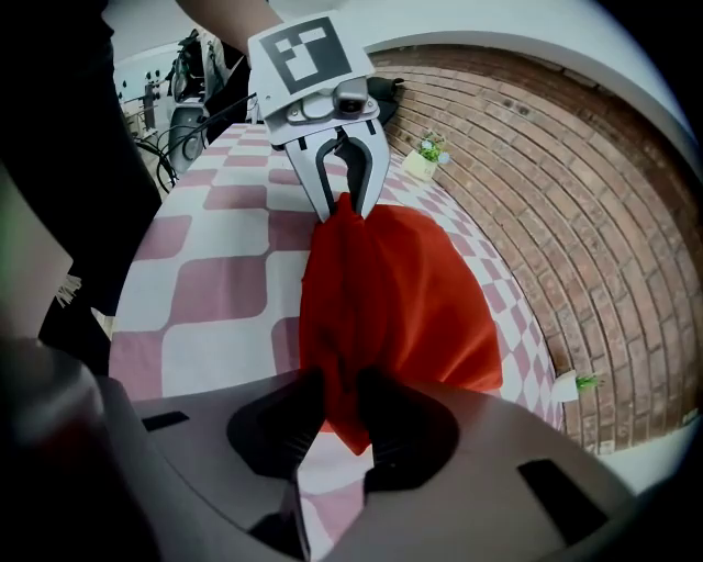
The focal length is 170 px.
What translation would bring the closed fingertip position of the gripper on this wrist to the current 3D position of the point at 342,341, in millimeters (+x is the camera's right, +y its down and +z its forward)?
(4, -14, 6)

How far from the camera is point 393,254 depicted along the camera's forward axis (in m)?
0.136

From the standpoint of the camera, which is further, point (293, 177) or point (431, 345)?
point (293, 177)

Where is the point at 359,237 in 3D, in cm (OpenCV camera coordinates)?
(1.2, -4.4, 14.4)

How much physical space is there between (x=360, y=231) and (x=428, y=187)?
552mm

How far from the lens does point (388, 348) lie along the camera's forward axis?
10.6cm

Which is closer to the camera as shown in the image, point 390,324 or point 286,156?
point 390,324

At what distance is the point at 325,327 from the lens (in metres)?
0.118

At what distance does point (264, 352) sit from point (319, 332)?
0.145 ft

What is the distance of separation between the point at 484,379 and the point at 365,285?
0.130 meters

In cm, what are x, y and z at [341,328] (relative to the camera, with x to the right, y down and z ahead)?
(-0.4, 3.0, 11.6)

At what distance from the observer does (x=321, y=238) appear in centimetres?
15.4

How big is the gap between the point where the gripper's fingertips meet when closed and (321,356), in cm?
1.2

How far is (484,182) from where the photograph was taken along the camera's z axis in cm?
42.6

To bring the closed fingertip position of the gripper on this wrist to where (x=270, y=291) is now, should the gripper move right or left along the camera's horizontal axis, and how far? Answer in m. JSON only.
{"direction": "left", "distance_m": 0.058}

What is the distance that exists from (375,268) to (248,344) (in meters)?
0.111

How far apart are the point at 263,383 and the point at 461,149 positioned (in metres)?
0.860

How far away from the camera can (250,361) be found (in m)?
0.104

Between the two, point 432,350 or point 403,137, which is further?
point 403,137

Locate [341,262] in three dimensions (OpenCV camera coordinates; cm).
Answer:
(-0.4, -1.9, 13.2)

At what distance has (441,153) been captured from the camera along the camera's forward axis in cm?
38.0

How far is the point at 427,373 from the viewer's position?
10.3 cm

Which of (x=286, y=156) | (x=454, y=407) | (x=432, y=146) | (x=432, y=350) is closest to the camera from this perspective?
(x=454, y=407)

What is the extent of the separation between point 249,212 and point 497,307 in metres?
0.439

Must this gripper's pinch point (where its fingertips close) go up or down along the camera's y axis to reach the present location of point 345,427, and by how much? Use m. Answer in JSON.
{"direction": "down", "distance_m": 0.039}

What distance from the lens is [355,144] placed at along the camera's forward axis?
131mm

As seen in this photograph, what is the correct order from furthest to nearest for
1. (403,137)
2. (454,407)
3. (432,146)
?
(403,137)
(432,146)
(454,407)
